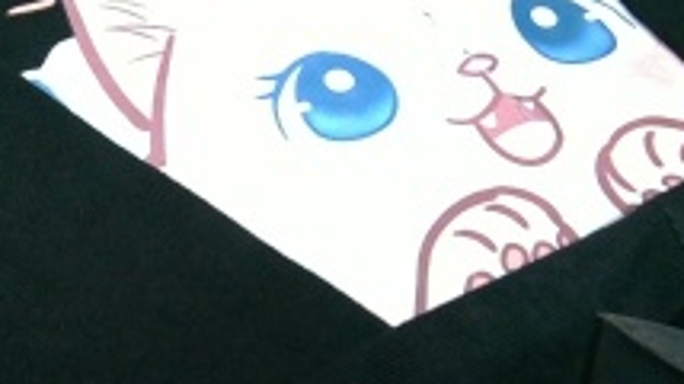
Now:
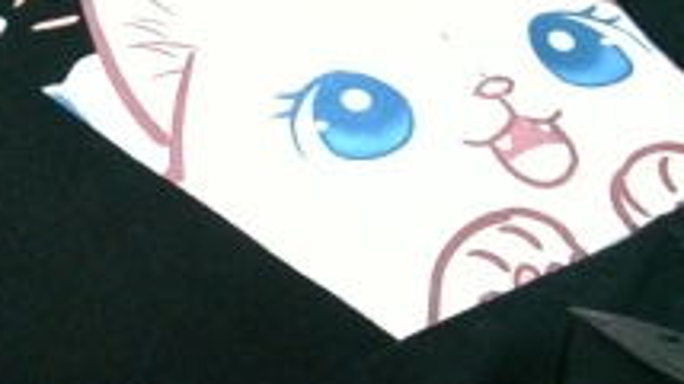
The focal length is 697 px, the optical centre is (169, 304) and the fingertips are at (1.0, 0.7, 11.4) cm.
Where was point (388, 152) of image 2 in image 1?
[372, 132]
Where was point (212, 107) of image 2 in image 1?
[194, 90]
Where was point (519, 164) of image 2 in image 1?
[504, 142]
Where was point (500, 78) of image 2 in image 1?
[483, 55]
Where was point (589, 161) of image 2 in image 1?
[574, 138]
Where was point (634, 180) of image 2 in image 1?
[620, 156]
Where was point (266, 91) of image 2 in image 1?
[248, 73]
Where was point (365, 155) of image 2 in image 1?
[349, 135]
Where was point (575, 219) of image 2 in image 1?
[561, 196]
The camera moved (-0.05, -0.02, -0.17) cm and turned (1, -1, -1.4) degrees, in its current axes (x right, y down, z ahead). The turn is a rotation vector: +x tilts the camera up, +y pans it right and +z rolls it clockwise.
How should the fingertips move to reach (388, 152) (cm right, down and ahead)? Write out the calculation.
Same point in image 1: (372, 132)
Lens distortion: small
Corrected for the turn = (372, 132) rotated by (-1, 1, 1.4) degrees = (388, 149)
Parallax in y = 149 - 152 = -3 px, too small to triangulate
Depth ≈ 12.3 cm
Right of the camera = (x - centre x) × depth / focal length = (388 - 169) × 12.3 / 697 = 3.9 cm
Down from the camera = (y - centre y) × depth / focal length = (152 - 304) × 12.3 / 697 = -2.7 cm
From the fingertips = (right, down, depth) - fingertips = (3.9, -2.7, 12.3) - (1.0, 0.7, 11.4) = (2.9, -3.4, 0.9) cm
Between the fingers? no
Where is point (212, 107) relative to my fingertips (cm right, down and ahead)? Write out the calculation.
Same point in image 1: (194, 90)
Lens distortion: small
Corrected for the turn = (194, 90) rotated by (-1, 1, 1.4) degrees = (211, 104)
Parallax in y = 104 - 107 = -3 px, too small to triangulate
Depth ≈ 12.8 cm
Right of the camera = (x - centre x) × depth / focal length = (212 - 169) × 12.8 / 697 = 0.8 cm
Down from the camera = (y - centre y) × depth / focal length = (107 - 304) × 12.8 / 697 = -3.6 cm
From the fingertips = (right, down, depth) - fingertips = (0.8, -3.6, 12.8) - (1.0, 0.7, 11.4) = (-0.2, -4.3, 1.4) cm
Between the fingers? no
